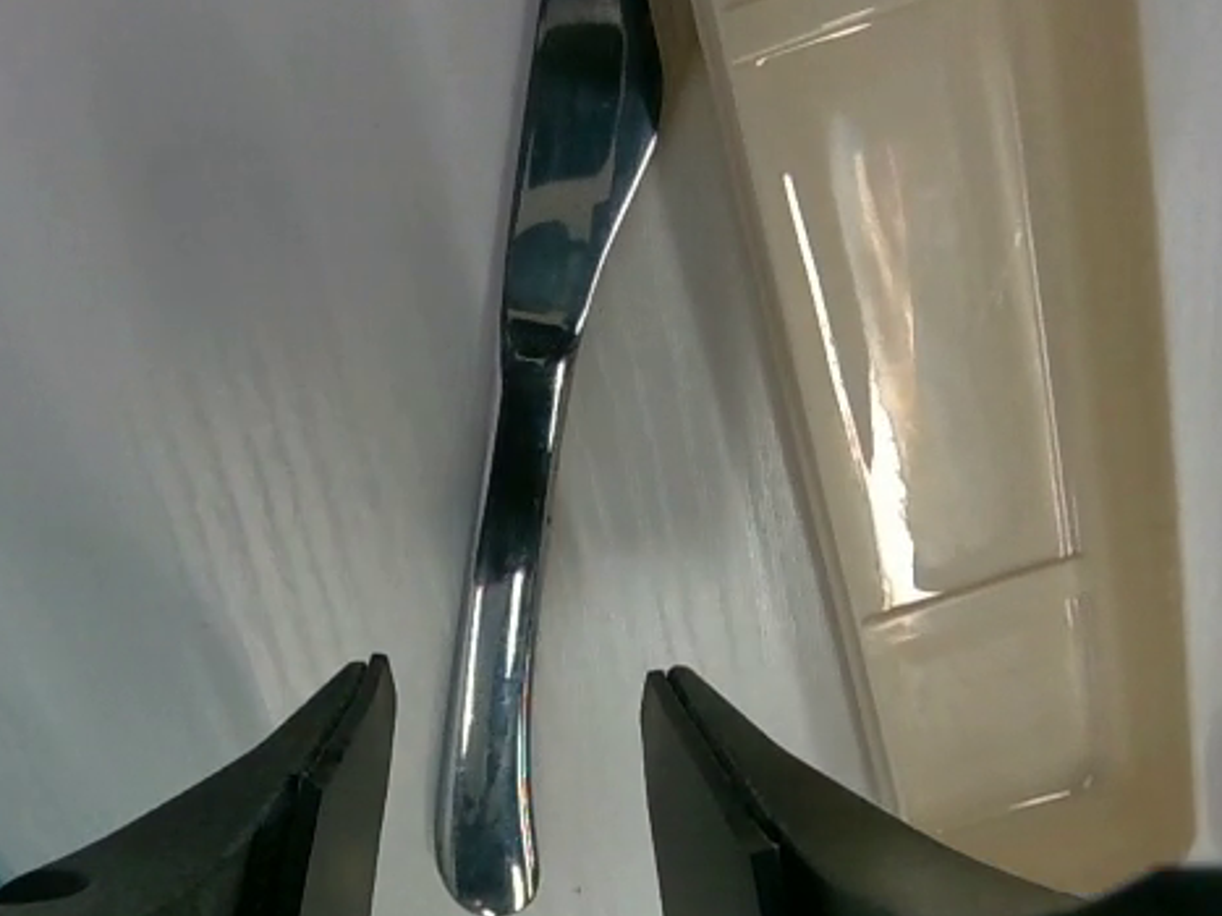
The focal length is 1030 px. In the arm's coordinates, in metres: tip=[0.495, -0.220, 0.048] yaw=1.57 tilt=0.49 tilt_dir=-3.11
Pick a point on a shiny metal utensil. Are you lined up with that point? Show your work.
Shiny metal utensil: at (592, 98)
Spot straight below the gripper: (520, 608)
Error right in the picture ≈ 0.010 m
Error up in the picture ≈ 0.080 m
Picture right, in the arm's axes = (cos(yaw), sin(yaw)) = (cos(1.57), sin(1.57)) = (0.001, 1.000)
Picture up, in the arm's axes = (-sin(yaw), cos(yaw)) = (-1.000, 0.001)
Move = error right × picture right + error up × picture up = 0.010 × (0.001, 1.000) + 0.080 × (-1.000, 0.001) = (-0.080, 0.010) m
New position = tip + move = (0.495, -0.220) + (-0.080, 0.010) = (0.415, -0.210) m
Distance to move = √((-0.080)² + 0.010²) = 0.081 m
Lined up (within 0.02 m)? 0.081 ≥ 0.02, so no
